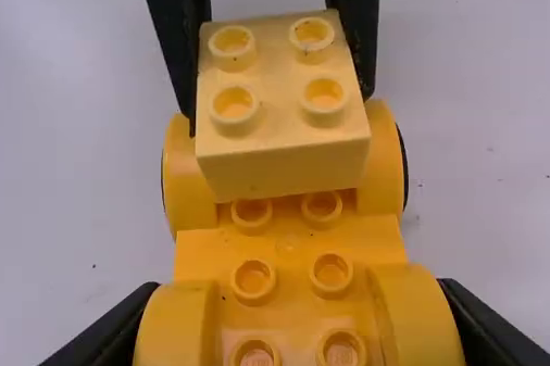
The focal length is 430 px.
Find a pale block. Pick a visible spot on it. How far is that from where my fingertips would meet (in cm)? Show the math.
Where the fingertips would meet: at (304, 305), depth ~ 9.5 cm
Pale block: at (279, 101), depth ~ 8.5 cm
Forward = object depth - fingertip depth = 8.5 - 9.5 = -1.0 cm
Right of the fingertips ~ -0.5 cm
Down from the fingertips ~ -4.4 cm
Straight-line distance = sqrt(forward**2 + right**2 + down**2) = sqrt((-1.0)**2 + (-0.5)**2 + (-4.4)**2) = 4.5 cm
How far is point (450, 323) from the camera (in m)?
0.074
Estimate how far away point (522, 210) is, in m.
0.122
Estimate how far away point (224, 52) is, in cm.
9.3
